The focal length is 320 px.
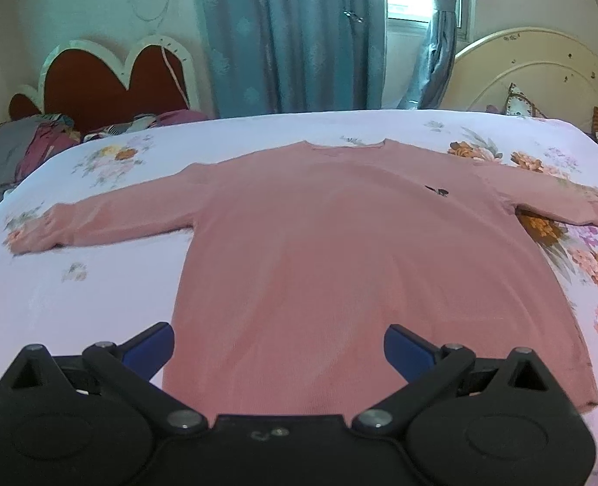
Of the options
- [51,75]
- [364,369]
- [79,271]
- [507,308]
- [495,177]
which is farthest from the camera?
[51,75]

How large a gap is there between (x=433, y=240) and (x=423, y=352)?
31.6cm

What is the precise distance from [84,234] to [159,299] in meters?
0.203

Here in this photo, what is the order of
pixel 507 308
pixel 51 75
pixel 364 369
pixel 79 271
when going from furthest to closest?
pixel 51 75 > pixel 79 271 > pixel 507 308 > pixel 364 369

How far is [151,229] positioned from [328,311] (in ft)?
0.891

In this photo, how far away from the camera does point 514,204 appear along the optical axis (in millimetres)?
432

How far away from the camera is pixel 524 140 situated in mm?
640

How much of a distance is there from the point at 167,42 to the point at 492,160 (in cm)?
145.9

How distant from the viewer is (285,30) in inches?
47.62

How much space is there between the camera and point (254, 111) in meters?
1.447

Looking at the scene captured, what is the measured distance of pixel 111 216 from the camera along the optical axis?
45.4cm

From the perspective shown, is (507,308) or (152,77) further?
(152,77)

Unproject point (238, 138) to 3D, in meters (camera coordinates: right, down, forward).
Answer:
(-0.126, -0.221, 0.646)

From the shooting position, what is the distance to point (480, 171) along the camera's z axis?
0.532 metres

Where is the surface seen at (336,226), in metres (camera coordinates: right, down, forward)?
(0.049, -0.021, 0.417)

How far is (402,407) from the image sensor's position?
2.54 inches

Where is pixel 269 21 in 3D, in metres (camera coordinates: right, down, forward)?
(-0.117, -0.990, 1.190)

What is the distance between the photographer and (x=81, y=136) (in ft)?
4.719

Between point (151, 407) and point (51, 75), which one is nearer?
point (151, 407)

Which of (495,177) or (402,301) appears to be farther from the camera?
(495,177)

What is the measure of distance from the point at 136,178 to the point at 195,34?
3.758 ft

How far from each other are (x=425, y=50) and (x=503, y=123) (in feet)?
2.704

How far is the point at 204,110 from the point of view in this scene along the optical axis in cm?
150.6
